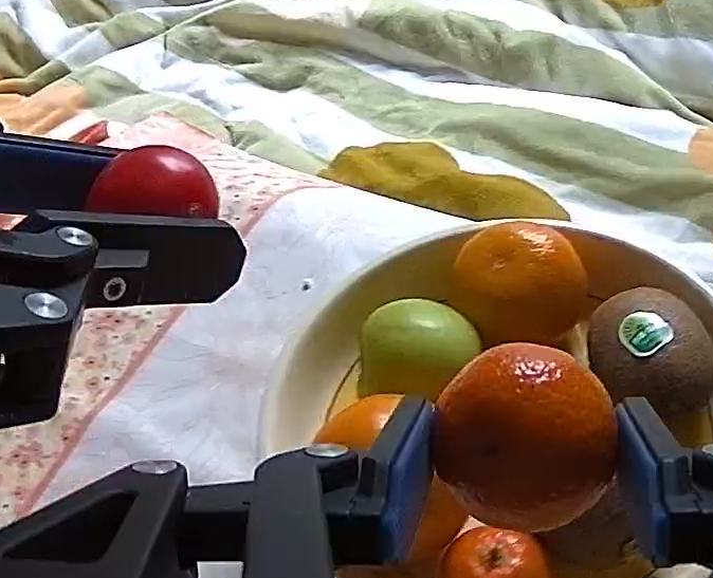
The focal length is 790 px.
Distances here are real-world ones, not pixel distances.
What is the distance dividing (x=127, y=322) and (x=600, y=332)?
0.248 meters

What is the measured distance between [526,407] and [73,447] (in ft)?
0.984

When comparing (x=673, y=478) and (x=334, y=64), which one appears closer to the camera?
(x=673, y=478)

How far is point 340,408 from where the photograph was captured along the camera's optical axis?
34.2cm

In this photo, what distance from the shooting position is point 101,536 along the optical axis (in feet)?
0.285

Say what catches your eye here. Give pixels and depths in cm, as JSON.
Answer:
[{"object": "small tangerine", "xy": [495, 576], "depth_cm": 25.0}, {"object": "green apple", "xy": [418, 345], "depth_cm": 30.0}, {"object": "sticker", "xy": [647, 342], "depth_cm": 28.7}, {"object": "dark orange tangerine", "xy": [526, 436], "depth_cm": 12.8}, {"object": "rumpled flowered quilt", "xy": [613, 24], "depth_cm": 79.8}]

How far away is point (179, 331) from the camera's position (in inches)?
15.96

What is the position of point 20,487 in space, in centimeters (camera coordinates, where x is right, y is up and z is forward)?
(-16.9, -9.8, 35.8)

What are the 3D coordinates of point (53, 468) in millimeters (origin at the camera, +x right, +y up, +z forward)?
(-152, -88, 363)

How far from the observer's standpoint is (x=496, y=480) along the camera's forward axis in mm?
131

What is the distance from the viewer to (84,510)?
0.281ft

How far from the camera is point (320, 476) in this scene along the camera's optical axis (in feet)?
0.342

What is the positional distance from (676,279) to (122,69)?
86.9 cm

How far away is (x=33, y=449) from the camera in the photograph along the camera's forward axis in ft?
1.223

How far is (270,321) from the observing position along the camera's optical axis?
1.303 ft

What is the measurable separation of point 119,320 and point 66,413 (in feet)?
0.203

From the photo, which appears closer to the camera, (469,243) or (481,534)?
(481,534)

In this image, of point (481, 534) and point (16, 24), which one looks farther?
point (16, 24)
